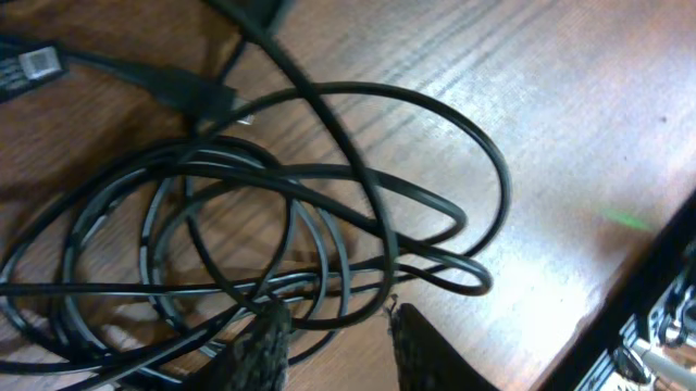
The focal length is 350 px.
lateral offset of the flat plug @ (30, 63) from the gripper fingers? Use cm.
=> 8.6 centimeters to the left
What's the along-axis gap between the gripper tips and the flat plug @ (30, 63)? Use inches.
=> 1.2 inches
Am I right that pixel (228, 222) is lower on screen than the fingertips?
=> no
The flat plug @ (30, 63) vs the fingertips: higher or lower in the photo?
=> higher
